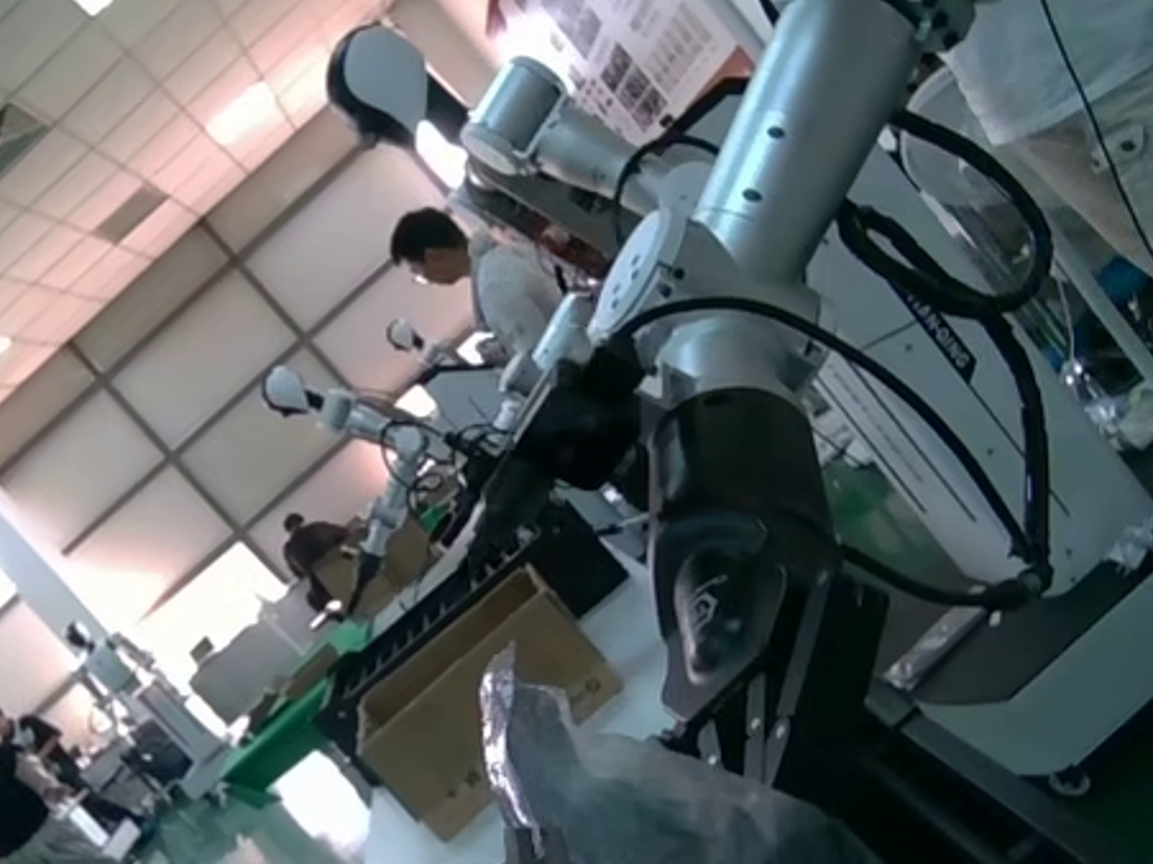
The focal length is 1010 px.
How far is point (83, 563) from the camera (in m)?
6.943
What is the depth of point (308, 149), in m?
6.927
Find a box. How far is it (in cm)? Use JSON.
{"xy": [420, 714], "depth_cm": 122.0}
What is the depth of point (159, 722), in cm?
614.7
